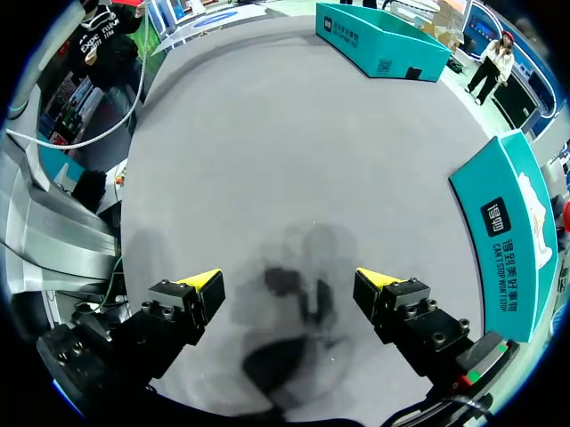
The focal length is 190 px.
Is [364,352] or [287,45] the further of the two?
[287,45]

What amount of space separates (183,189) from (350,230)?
0.872 feet

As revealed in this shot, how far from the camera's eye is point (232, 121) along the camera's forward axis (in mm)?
323

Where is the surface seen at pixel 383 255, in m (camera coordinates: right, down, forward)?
(0.129, 0.070, 0.228)

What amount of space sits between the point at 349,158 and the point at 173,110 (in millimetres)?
418

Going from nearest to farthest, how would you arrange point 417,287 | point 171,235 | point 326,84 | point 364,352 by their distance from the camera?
1. point 417,287
2. point 364,352
3. point 171,235
4. point 326,84

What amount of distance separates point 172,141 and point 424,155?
1.629ft

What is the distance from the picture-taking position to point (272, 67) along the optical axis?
388mm

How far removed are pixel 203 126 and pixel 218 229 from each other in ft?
0.707

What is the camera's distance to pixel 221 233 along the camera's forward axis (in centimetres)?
25.1

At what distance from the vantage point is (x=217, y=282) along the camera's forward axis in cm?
9.5

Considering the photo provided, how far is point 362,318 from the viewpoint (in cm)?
20.1

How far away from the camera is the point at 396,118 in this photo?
1.016 feet

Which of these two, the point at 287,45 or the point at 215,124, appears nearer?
the point at 215,124

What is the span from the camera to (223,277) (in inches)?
9.02

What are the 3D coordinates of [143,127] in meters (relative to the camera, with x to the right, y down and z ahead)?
(-0.376, -0.200, 0.351)

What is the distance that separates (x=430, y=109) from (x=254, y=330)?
57.2 centimetres

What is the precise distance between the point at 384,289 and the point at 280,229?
0.182 m

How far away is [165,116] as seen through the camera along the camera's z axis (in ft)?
1.160

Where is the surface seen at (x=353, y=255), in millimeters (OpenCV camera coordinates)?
(84, 67, 232)

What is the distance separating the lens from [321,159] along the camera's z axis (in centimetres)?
28.2

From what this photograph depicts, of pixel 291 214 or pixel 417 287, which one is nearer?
pixel 417 287

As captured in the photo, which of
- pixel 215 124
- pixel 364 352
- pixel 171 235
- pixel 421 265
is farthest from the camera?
pixel 215 124
